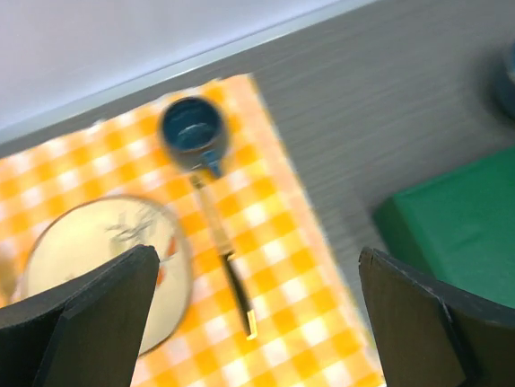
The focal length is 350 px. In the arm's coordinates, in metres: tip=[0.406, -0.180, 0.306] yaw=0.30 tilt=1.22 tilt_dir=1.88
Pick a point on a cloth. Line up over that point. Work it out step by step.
Cloth: at (309, 365)
Going straight down, the gripper lands at: (266, 305)
Offset right in the picture ≈ 0.048 m
Offset up in the picture ≈ -0.065 m
Picture right, in the arm's axes = (cos(yaw), sin(yaw)) = (cos(0.30), sin(0.30)) = (0.955, 0.296)
Picture up, in the arm's axes = (-sin(yaw), cos(yaw)) = (-0.296, 0.955)
Move = offset right × picture right + offset up × picture up = 0.048 × (0.955, 0.296) + (-0.065) × (-0.296, 0.955) = (0.065, -0.048) m
New position = tip + move = (0.406, -0.180) + (0.065, -0.048) = (0.471, -0.228) m
Length of the move = √(0.065² + (-0.048)²) = 0.081 m
Already lined up (within 0.02 m)? 0.081 ≥ 0.02, so no
